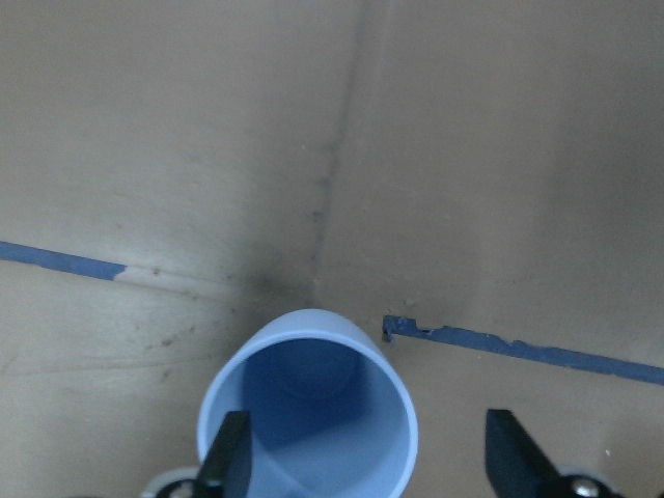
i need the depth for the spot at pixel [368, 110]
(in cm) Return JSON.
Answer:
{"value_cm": 26.5}
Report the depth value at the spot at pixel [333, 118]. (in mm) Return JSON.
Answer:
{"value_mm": 265}
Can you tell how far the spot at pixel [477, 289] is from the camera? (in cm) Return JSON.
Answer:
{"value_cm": 27.3}
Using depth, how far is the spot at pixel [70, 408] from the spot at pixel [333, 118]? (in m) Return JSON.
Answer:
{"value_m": 0.225}
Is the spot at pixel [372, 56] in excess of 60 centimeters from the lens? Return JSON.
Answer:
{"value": false}
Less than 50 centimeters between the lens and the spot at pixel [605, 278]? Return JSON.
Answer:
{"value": true}
